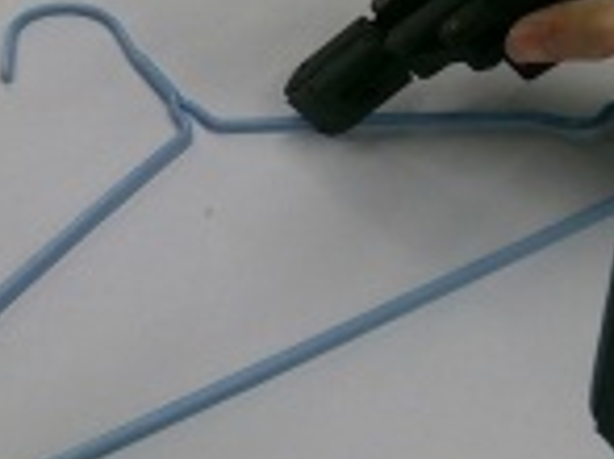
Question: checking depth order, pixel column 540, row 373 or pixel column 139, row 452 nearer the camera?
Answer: Pixel column 139, row 452

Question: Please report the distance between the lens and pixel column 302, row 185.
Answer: About 0.329 m

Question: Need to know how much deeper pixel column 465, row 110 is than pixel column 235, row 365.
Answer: About 0.108 m

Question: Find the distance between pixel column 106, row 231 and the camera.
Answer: About 0.295 m

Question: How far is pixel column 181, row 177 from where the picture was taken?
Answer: About 0.320 m

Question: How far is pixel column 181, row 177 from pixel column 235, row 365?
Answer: About 0.081 m

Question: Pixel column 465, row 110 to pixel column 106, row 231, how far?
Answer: About 0.158 m

